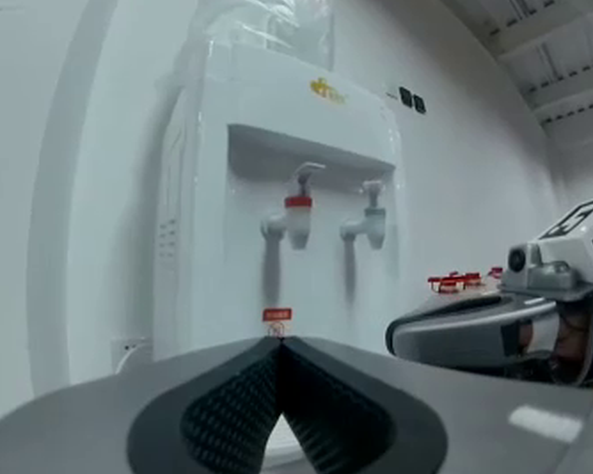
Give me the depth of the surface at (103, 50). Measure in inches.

Its depth is about 19.7 in.

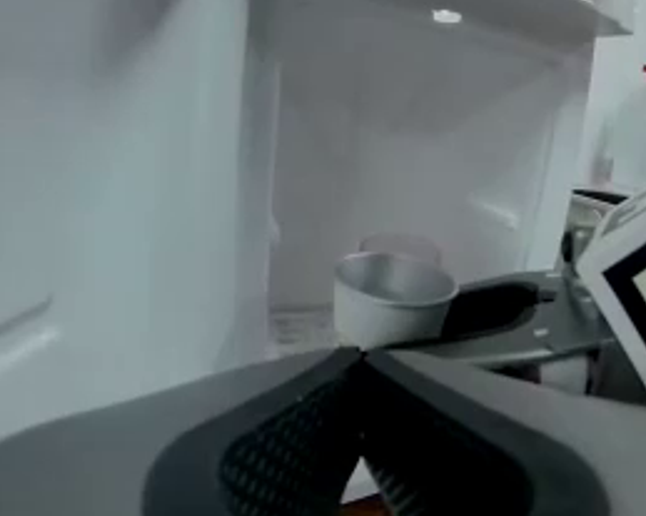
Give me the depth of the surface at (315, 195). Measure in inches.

Its depth is about 15.5 in.

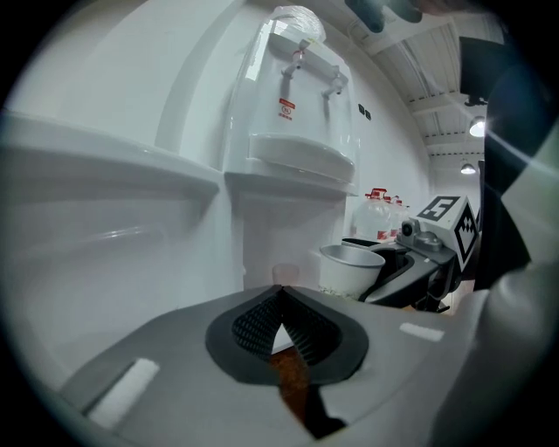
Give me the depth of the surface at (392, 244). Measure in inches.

Its depth is about 6.3 in.

